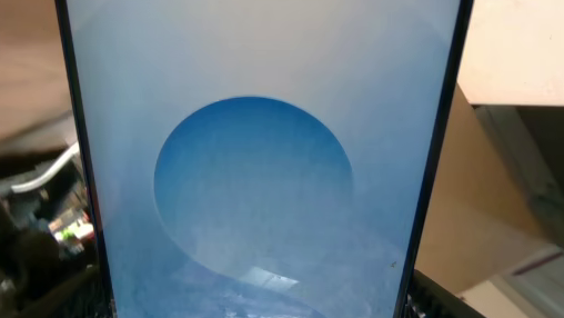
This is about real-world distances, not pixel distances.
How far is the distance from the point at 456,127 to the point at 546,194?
0.281 m

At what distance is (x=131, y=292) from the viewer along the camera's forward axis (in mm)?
86

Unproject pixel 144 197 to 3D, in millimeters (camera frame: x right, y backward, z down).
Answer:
(-30, -77, 8)

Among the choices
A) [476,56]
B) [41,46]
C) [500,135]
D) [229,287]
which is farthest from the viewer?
[500,135]

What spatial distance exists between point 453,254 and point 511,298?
3.284 ft

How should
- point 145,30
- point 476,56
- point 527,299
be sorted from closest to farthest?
1. point 145,30
2. point 476,56
3. point 527,299

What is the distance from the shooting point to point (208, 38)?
0.217 ft

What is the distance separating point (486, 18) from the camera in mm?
656

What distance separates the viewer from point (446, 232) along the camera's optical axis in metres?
0.938

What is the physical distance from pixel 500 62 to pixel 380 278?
0.752 meters

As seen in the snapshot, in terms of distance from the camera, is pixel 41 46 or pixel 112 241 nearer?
pixel 112 241

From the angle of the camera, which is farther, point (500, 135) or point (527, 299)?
point (527, 299)

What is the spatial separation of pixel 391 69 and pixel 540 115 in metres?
0.942

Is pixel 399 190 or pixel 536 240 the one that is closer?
pixel 399 190

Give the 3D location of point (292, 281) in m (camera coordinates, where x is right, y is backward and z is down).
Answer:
(0.002, -0.086, 0.029)

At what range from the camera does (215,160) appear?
7.4 centimetres

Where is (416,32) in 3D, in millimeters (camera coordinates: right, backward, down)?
(24, -67, -23)

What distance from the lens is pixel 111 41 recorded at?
0.066 metres

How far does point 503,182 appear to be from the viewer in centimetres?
91.6

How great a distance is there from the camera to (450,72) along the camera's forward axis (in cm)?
7.0

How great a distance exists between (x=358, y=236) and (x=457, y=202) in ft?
3.111

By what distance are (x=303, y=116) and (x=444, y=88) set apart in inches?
1.07

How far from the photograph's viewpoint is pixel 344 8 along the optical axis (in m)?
0.065
